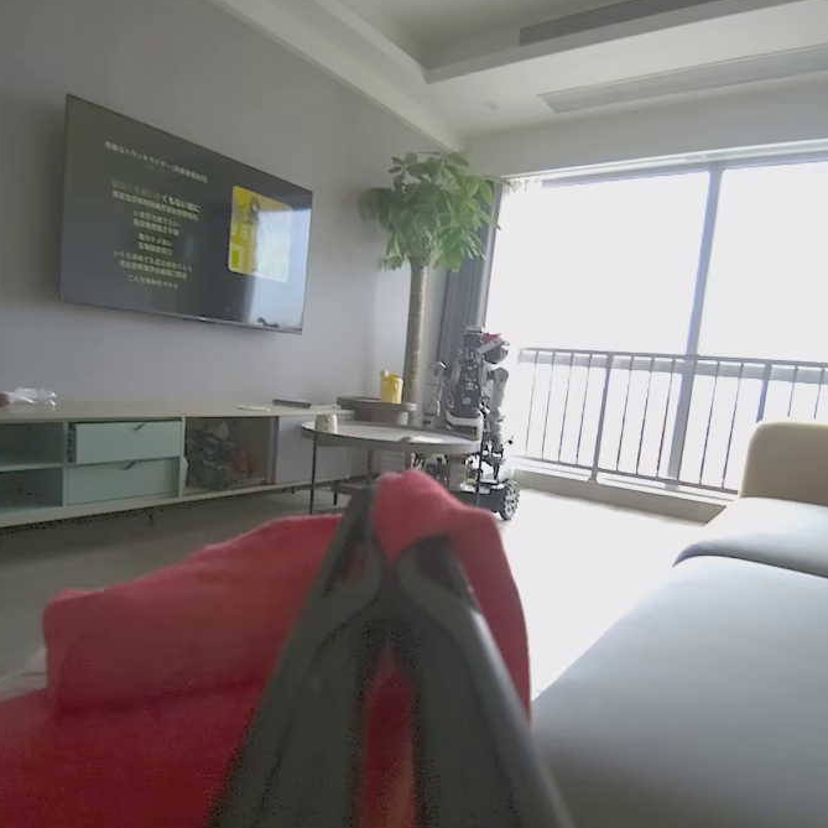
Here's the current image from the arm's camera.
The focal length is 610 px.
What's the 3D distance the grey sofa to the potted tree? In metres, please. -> 3.15 m
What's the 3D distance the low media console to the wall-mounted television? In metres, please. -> 1.17 m
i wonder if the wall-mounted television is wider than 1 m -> no
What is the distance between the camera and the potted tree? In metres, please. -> 3.51 m
